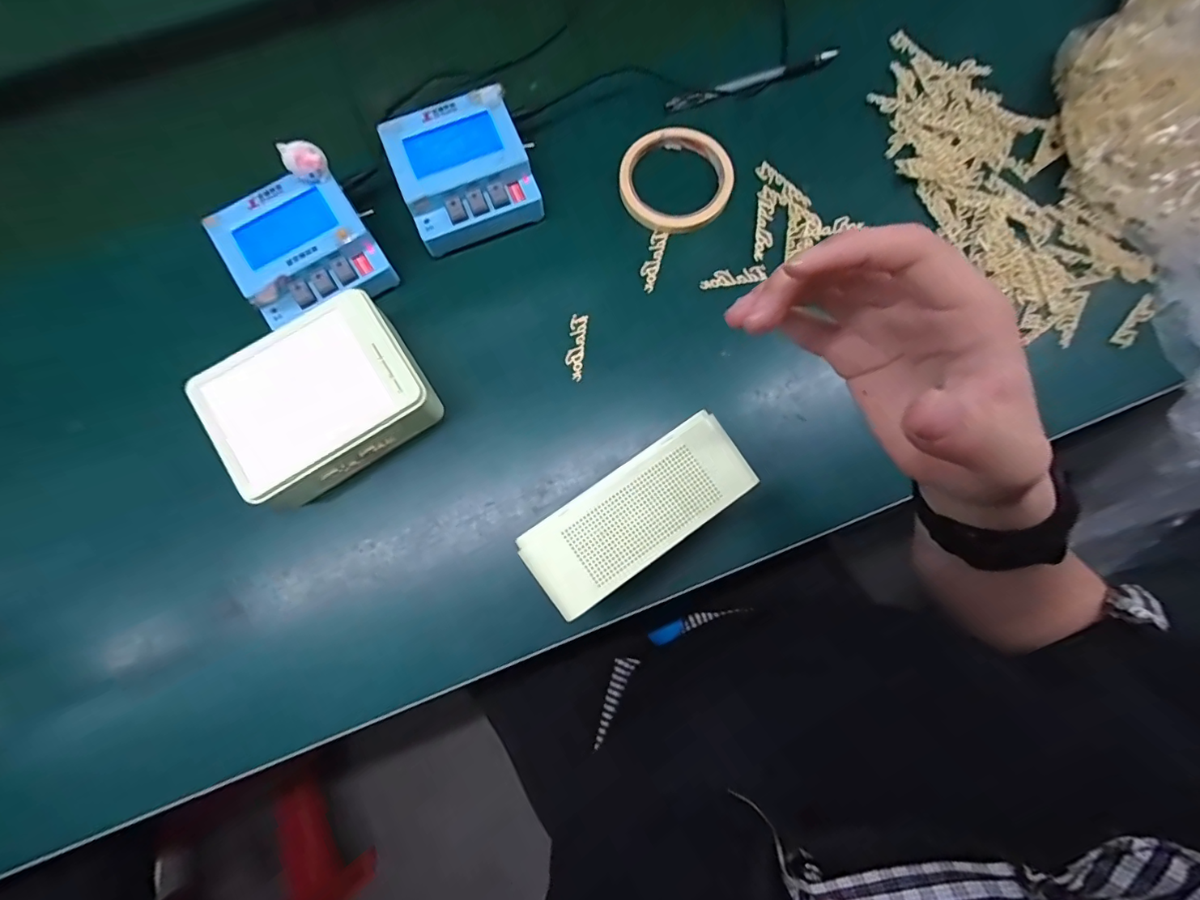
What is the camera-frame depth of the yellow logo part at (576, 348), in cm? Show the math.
Opposite edges: (581, 314), (574, 382)
Real size parallel to the image plane ≈ 5.5 cm
Size in pixels = sqrt((581 - 574)^2 + (382 - 314)^2) = 68 px
Focal length ≈ 500 px
Distance = focal length * real size / size in pixels = 500 * 5.5 / 68 = 40.4 cm
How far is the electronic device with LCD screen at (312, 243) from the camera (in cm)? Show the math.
Opposite edges: (237, 285), (362, 219)
Real size parallel to the image plane ≈ 11.1 cm
Size in pixels = sqrt((362 - 237)^2 + (285 - 219)^2) = 141 px
Distance = focal length * real size / size in pixels = 500 * 11.1 / 141 = 39.4 cm
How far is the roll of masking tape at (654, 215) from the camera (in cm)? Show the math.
Opposite edges: (618, 180), (734, 180)
Real size parallel to the image plane ≈ 9.9 cm
Size in pixels = 734 - 618 = 116 px
Distance = focal length * real size / size in pixels = 500 * 9.9 / 116 = 42.7 cm
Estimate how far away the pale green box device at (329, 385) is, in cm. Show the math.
Opposite edges: (220, 458), (408, 350)
Real size parallel to the image plane ≈ 16.1 cm
Size in pixels = sqrt((408 - 220)^2 + (458 - 350)^2) = 217 px
Distance = focal length * real size / size in pixels = 500 * 16.1 / 217 = 37.1 cm
